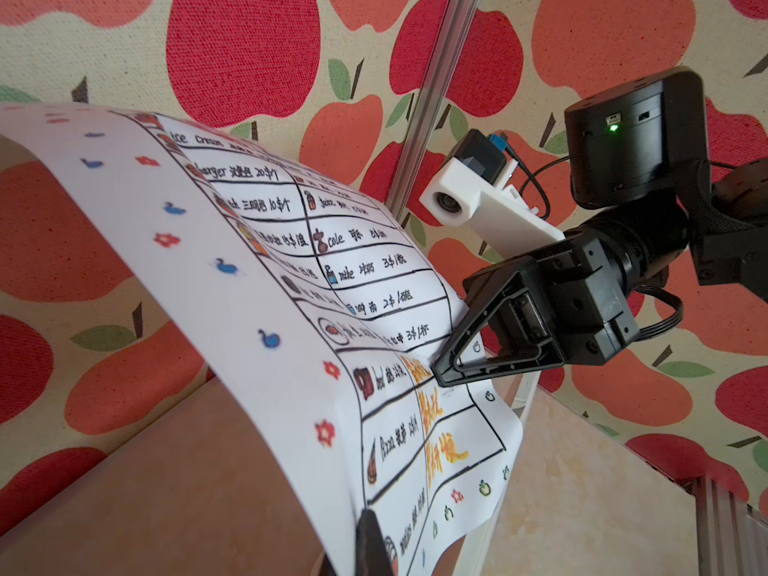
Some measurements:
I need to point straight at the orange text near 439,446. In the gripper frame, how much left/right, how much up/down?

45 mm right, then 58 mm down

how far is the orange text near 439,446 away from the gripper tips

approx. 112 mm

